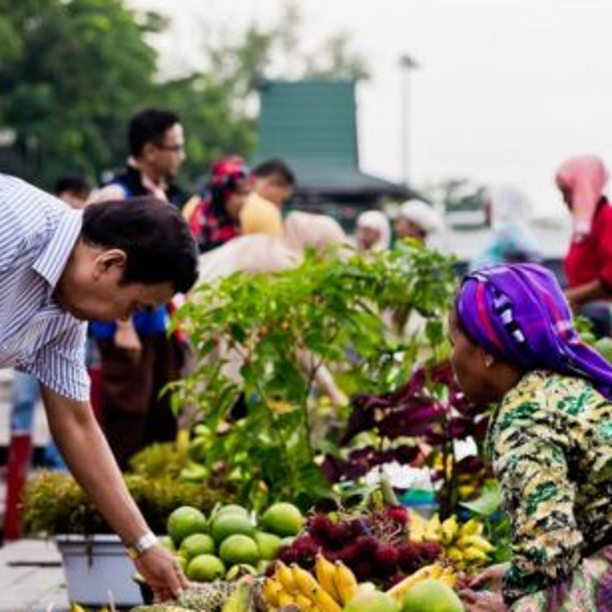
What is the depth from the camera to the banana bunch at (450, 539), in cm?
553.1
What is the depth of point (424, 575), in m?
4.734
